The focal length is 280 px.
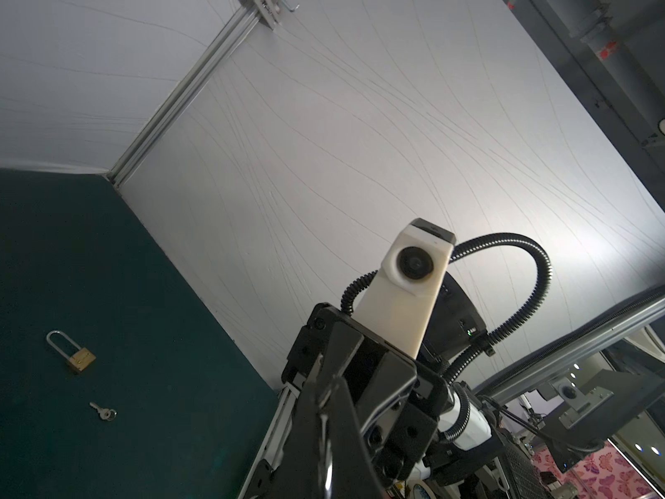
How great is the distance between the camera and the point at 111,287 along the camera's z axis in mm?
541

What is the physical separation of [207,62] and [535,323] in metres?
0.961

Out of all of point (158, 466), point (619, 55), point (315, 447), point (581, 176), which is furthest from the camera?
point (619, 55)

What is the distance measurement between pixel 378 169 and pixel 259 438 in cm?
62.5

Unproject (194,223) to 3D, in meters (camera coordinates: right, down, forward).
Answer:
(-0.380, -0.068, 0.748)

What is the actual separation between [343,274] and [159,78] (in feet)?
1.985

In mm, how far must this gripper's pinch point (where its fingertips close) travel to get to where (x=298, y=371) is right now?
121

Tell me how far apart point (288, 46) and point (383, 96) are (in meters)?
0.252

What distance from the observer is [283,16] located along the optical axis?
63.1 centimetres

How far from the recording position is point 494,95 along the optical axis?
1.980 ft

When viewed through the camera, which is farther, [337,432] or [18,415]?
[18,415]

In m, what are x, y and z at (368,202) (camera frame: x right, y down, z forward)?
(0.085, -0.107, 0.677)

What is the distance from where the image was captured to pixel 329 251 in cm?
71.0

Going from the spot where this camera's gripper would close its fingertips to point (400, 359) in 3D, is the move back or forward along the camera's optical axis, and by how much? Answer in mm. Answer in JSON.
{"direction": "forward", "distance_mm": 77}

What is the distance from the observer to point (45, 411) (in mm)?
365

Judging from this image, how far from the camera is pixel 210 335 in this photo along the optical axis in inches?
26.63

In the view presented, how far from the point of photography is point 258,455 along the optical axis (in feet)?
1.951

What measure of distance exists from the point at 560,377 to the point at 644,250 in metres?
0.304

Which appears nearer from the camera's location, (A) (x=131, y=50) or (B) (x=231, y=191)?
(A) (x=131, y=50)

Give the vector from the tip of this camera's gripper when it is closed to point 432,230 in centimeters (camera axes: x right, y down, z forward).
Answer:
(6.7, -5.9, 8.0)

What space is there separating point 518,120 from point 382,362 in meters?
0.653

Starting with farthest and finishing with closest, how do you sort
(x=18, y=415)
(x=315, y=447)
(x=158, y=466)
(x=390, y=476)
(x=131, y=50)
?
(x=131, y=50) > (x=158, y=466) > (x=18, y=415) > (x=390, y=476) > (x=315, y=447)

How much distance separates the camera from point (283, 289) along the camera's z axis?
744 mm

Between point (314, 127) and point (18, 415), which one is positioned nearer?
point (18, 415)

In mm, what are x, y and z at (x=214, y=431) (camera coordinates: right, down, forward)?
(-231, 330, 545)

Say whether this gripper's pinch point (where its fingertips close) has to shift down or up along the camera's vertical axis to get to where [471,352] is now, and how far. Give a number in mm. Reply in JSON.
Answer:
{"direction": "down", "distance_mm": 36}

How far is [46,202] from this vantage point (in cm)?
52.6
